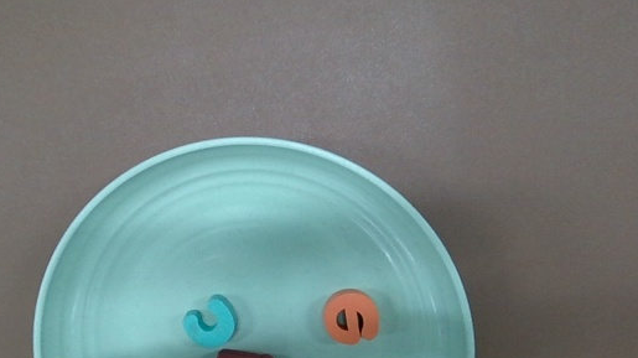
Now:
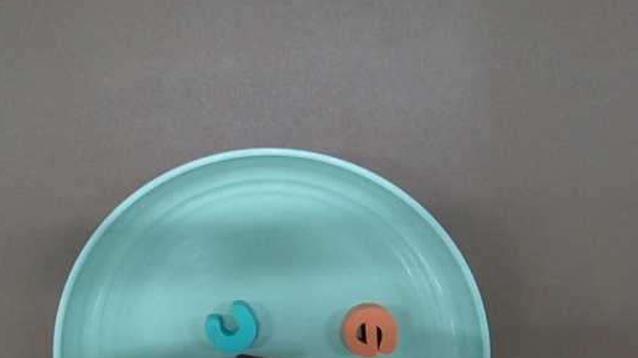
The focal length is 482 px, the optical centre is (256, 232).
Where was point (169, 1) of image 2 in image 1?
[124, 0]
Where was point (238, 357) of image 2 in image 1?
[220, 352]
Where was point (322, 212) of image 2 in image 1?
[293, 199]
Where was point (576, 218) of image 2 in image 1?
[559, 187]
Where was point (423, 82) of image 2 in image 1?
[386, 58]
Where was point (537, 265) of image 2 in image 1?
[521, 239]
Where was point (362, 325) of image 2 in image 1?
[342, 311]
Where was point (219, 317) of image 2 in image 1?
[198, 313]
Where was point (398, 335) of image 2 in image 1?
[380, 319]
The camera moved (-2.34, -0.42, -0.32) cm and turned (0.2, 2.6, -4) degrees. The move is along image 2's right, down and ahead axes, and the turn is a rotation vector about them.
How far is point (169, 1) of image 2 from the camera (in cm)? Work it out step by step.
In image 1: (124, 0)
Lens distortion: small
With the camera's turn undone = (124, 0) rotated by (-0.2, -2.6, 4) degrees = (117, -10)
Shift in x = 117 - 169 = -52 px
Pixels from centre = 117 - 256 = -139 px
Depth = (focal length * move right - pixels from centre * move ahead) / shift = (482 * (-2.34) - (-139) * (-0.32)) / (-52) = (-1127.88 - 44.48) / (-52) = -1172.36 / (-52) = 22.5 cm
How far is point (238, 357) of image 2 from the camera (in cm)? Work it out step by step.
In image 1: (220, 352)
Lens distortion: small
With the camera's turn undone = (220, 352) rotated by (-0.2, -2.6, 4) degrees = (189, 351)
Shift in x = 189 - 238 = -49 px
Pixels from centre = 189 - 256 = -67 px
Depth = (focal length * move right - pixels from centre * move ahead) / shift = (482 * (-2.34) - (-67) * (-0.32)) / (-49) = (-1127.88 - 21.44) / (-49) = -1149.32 / (-49) = 23.5 cm
